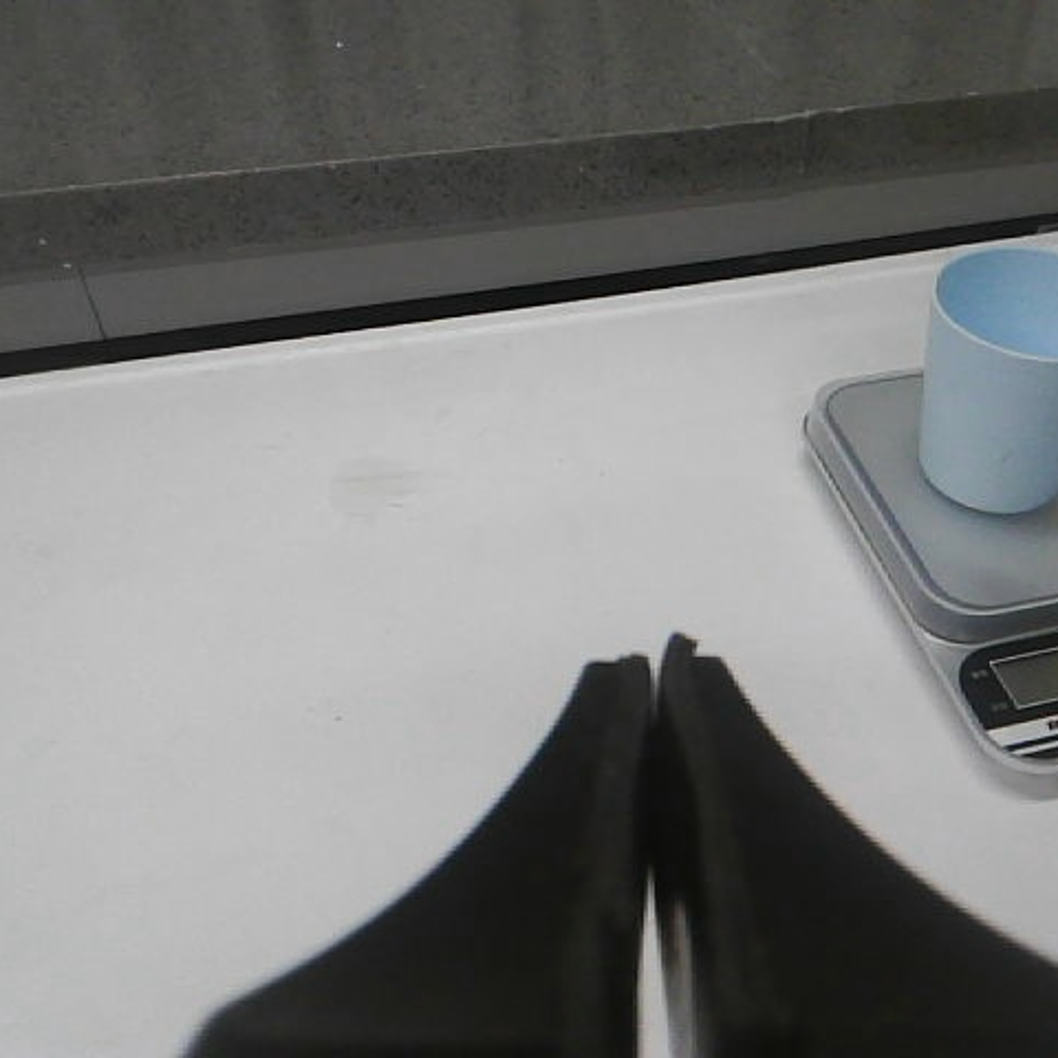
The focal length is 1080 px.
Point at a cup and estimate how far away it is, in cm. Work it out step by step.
Position in the image: (1034, 329)
Opposite edges: (1006, 513), (1049, 252)
Span in pixels = √((1049 − 1006)² + (513 − 252)²) = 265 px
Actual span ≈ 10.2 cm
Depth = focal length × actual span ÷ span in pixels = 1080 × 10.2 ÷ 265 = 41.6 cm
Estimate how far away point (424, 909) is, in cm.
7.1
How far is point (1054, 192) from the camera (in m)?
0.68
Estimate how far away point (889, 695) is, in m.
0.41
